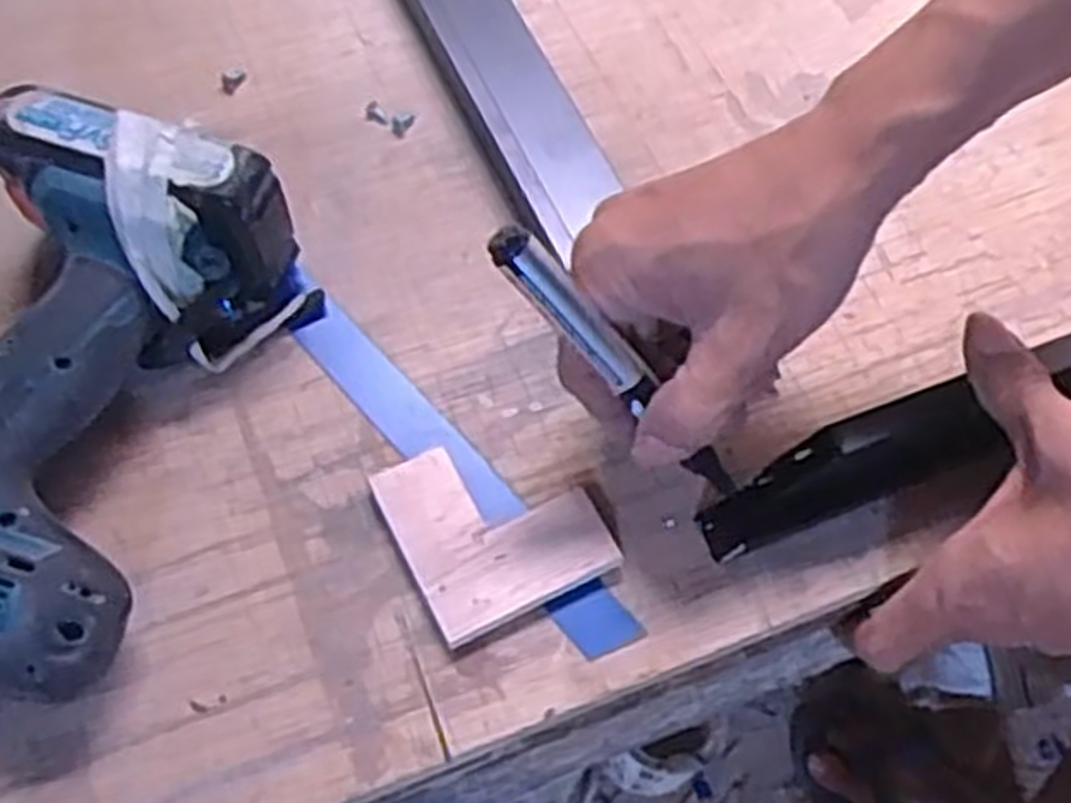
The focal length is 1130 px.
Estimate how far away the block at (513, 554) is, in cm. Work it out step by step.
Edge pixels: (413, 578), (585, 492)
Actual size across the line of sight ≈ 7.3 cm
Apparent size = √((585 - 413)² + (578 - 492)²) = 192 px
Depth = focal length × actual size / apparent size = 1130 × 7.3 / 192 = 43.0 cm
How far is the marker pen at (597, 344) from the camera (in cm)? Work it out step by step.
Edge pixels: (497, 231), (734, 491)
Actual size across the line of sight ≈ 12.3 cm
Apparent size = √((734 - 497)² + (491 - 231)²) = 352 px
Depth = focal length × actual size / apparent size = 1130 × 12.3 / 352 = 39.5 cm
